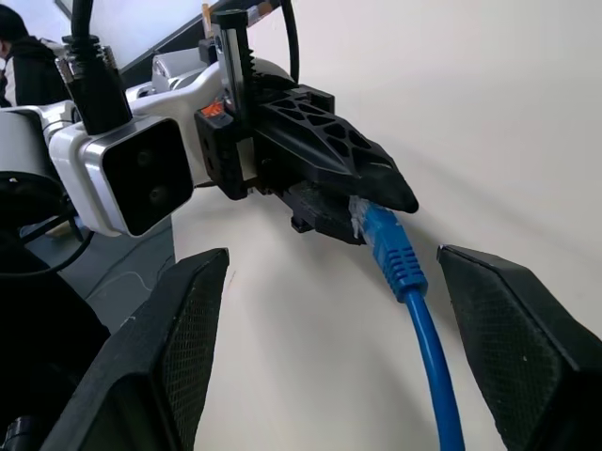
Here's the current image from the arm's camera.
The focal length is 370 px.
<question>need distance the spot at <266, 296> to the spot at <97, 166>
Measure in cm. Format: JSON</question>
<answer>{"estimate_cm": 12.5}</answer>
<question>How far back from the spot at <441, 411> is the spot at <253, 243> along the optical axis (cm)? Format: JSON</question>
<answer>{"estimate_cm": 18.7}</answer>
<question>Is it the spot at <266, 296> or the spot at <542, 231> that's farther from the camera? Format: JSON</question>
<answer>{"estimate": "spot at <266, 296>"}</answer>
<question>Which sits closer to the camera, the spot at <570, 260> or the spot at <97, 166>, in this frame? Format: JSON</question>
<answer>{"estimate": "spot at <97, 166>"}</answer>
<question>What is the direct line distance between the spot at <199, 262> and the spot at <253, 243> (cm)? Format: JSON</question>
<answer>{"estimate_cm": 17.6}</answer>
<question>Give the depth of the spot at <199, 262> relative to the camera. Measure in cm. Format: JSON</question>
<answer>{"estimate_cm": 8.6}</answer>
<question>Please compute the straight-line distance between the spot at <570, 260> and the spot at <542, 231>. Measure in cm. Format: JSON</question>
<answer>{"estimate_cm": 1.9}</answer>
